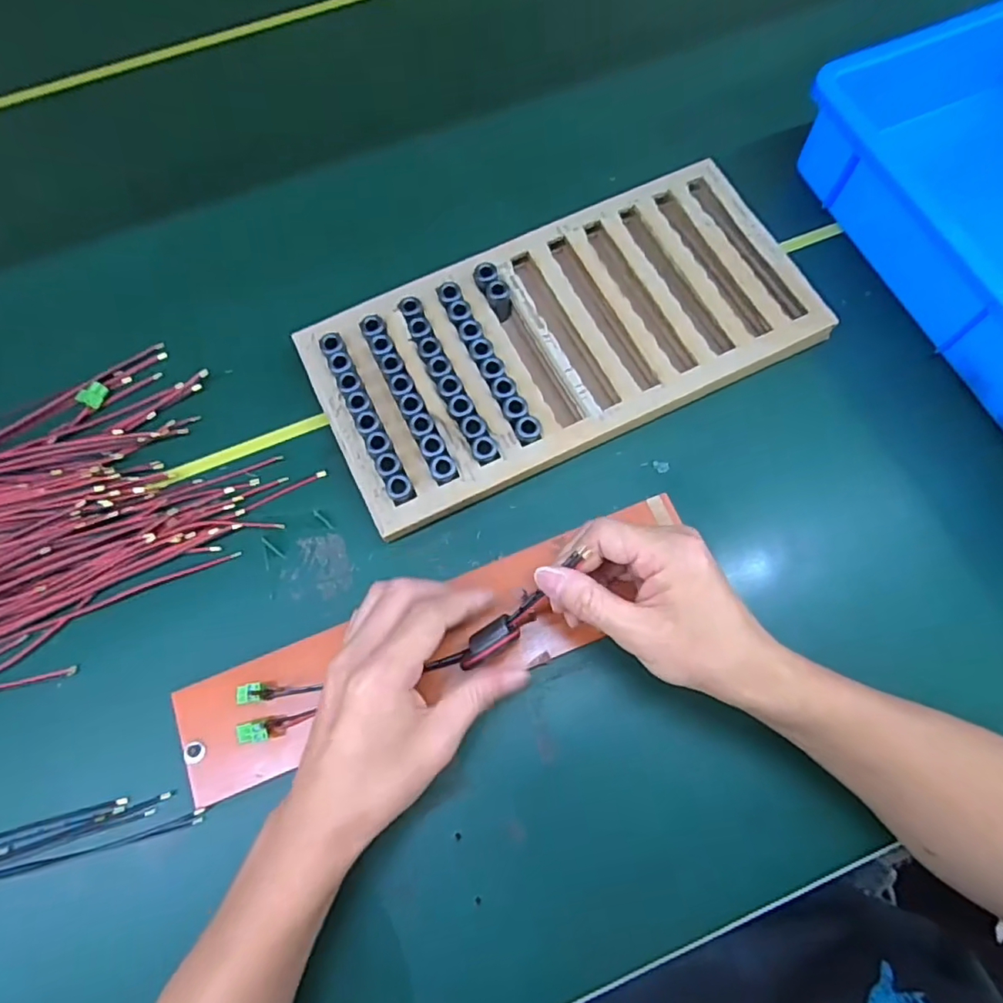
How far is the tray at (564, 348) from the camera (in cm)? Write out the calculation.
Edge pixels: (334, 436), (774, 236)
True size ≈ 35.5 cm
Size in the image = sqrt((774 - 334)^2 + (436 - 236)^2) = 483 px
Focal length ≈ 600 px
Depth = focal length * true size / size in the image = 600 * 35.5 / 483 = 44.1 cm
